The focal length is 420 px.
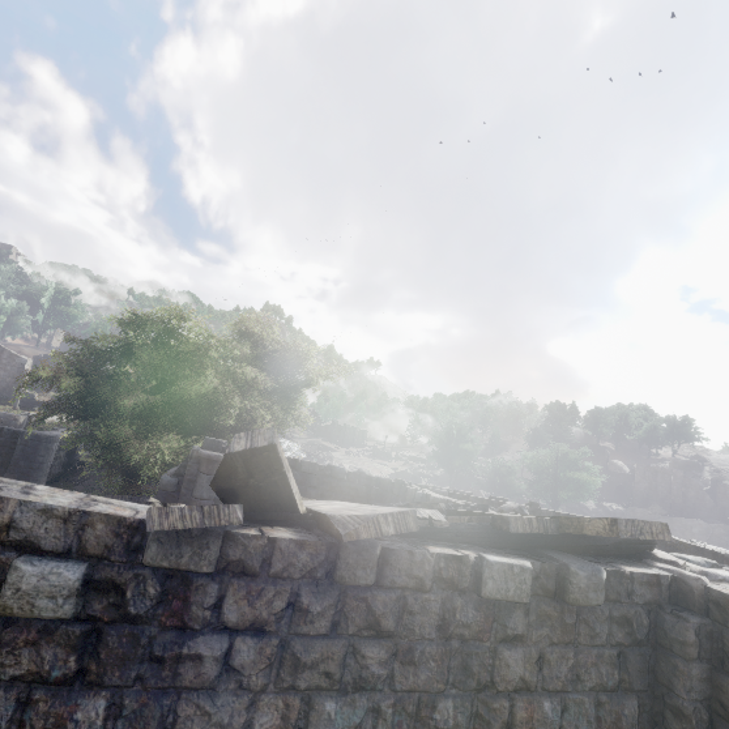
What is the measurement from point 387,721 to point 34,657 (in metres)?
2.78

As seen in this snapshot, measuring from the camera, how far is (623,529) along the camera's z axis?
4.06 metres

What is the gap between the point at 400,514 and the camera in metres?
3.49

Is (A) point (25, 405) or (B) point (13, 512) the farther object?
(A) point (25, 405)

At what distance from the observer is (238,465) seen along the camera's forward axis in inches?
136

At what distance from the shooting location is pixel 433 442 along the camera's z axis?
235ft

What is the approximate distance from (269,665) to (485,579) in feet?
6.69

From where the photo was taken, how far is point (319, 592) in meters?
3.60

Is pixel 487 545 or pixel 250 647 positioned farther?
pixel 487 545

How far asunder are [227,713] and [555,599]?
10.5 feet

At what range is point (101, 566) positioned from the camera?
3.14 m

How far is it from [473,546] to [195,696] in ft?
9.52

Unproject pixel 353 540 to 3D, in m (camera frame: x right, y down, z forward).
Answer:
(-0.09, 1.40, 3.32)

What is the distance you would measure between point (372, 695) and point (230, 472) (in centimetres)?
228

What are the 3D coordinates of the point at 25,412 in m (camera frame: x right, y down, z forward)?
(-26.59, 3.81, 32.86)

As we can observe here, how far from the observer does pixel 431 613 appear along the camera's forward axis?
12.7ft

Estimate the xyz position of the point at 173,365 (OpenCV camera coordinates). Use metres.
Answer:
(-7.41, 0.06, 16.21)

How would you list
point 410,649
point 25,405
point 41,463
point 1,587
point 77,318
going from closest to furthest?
point 1,587
point 410,649
point 41,463
point 25,405
point 77,318

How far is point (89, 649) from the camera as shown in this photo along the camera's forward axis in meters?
3.05

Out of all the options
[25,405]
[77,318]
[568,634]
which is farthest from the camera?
[77,318]

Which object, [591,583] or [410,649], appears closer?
[410,649]

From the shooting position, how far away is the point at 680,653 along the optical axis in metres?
4.34

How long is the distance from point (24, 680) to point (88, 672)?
38 cm
